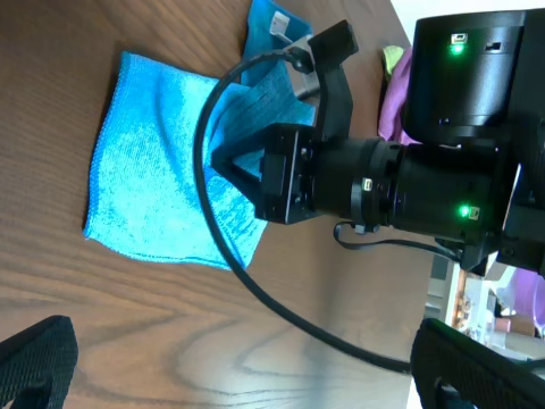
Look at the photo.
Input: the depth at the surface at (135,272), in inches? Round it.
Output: 11 inches
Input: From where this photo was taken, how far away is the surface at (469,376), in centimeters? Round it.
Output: 8 centimeters
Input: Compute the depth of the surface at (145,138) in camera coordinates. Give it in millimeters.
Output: 268 millimeters
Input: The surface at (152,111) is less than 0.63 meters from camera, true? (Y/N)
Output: Y
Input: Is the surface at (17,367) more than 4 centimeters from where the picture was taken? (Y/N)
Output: Y
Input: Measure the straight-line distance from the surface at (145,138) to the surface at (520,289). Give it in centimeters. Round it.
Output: 182 centimeters
